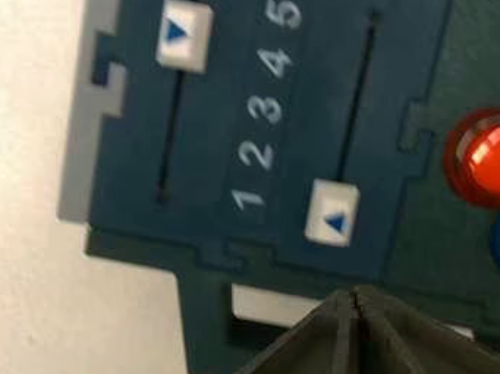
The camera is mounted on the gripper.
**Question:** How far apart are the bottom slider located at column 333, row 211 and the top slider located at column 178, row 34 in real space, point to point?
(A) 6.9 cm (B) 4.8 cm (C) 10.0 cm
**Answer:** (A)

**Question:** Looking at the picture, what's the actual width of the top slider located at column 178, row 34?
(A) 1.4 cm (B) 2.7 cm
**Answer:** (A)

**Question:** In this picture, how far from the camera is the top slider located at column 178, row 34?
(A) 18.1 cm (B) 10.6 cm
**Answer:** (A)

